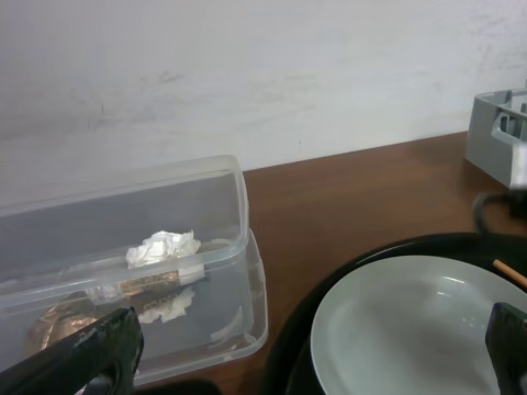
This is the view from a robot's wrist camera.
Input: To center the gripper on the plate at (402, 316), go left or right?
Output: Right
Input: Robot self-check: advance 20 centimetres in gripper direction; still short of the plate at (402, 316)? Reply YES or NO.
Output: NO
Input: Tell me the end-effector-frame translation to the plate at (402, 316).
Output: Right: 7.5 centimetres, down: 15.7 centimetres, forward: 16.2 centimetres
